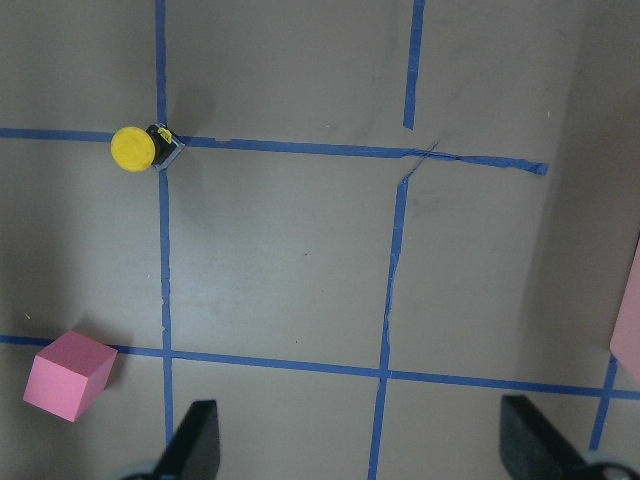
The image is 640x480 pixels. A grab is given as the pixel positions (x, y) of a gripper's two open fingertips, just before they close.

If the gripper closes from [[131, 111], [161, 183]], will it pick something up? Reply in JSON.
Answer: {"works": true}

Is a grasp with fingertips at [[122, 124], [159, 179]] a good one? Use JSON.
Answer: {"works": true}

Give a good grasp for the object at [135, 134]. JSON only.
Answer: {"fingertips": [[141, 115], [153, 179]]}

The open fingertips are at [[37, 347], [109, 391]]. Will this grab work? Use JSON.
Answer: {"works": true}

